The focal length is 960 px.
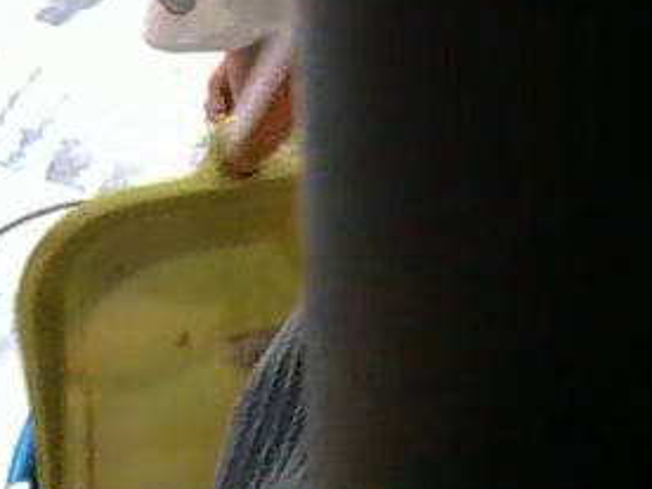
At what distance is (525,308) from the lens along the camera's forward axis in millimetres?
59

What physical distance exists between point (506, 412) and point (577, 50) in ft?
0.080

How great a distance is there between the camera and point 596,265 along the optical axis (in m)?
0.057

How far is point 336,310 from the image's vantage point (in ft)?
0.221

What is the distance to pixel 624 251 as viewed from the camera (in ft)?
0.183

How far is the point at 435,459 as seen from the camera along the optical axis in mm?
66

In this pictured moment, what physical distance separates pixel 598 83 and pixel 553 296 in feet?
0.045

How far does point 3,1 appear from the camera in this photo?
4.010 ft

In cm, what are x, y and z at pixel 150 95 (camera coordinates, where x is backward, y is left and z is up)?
(-116.7, 21.2, 18.2)

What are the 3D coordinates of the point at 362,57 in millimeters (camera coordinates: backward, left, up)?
(-56, -2, 11)

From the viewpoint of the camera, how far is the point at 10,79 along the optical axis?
1.139 meters

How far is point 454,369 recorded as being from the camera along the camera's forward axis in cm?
6.3

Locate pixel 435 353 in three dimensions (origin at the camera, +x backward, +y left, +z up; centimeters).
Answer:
(-6.3, -0.7, -0.7)

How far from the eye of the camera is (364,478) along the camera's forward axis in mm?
71

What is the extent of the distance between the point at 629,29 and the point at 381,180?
0.018m
